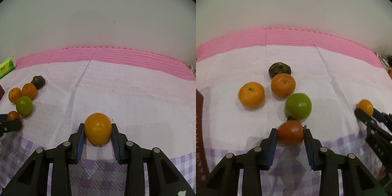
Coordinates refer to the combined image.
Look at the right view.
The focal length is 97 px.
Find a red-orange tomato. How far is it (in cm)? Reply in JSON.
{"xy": [290, 133], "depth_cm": 10.8}
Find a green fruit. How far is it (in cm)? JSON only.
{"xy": [298, 105], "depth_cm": 11.8}
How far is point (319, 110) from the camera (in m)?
0.15
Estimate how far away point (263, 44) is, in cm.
22.0
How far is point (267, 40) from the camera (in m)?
0.23
